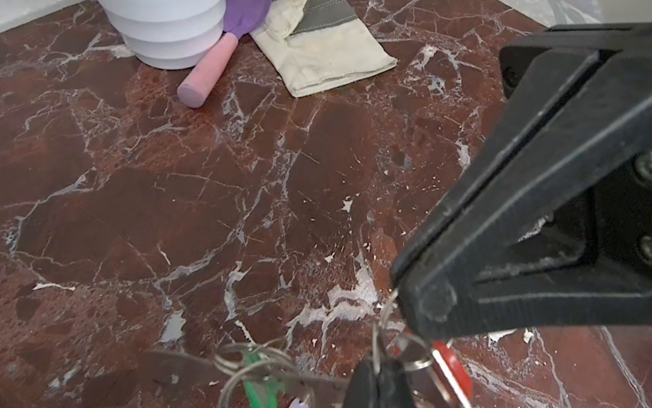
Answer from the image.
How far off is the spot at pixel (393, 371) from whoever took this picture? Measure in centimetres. 9.1cm
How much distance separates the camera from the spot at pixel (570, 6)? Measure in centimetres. 56.3cm
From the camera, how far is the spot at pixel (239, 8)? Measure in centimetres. 46.8cm
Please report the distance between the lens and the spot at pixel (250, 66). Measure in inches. 18.4in
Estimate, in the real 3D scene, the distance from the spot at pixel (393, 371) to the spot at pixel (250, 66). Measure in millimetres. 425mm
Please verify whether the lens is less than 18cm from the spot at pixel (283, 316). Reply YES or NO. NO
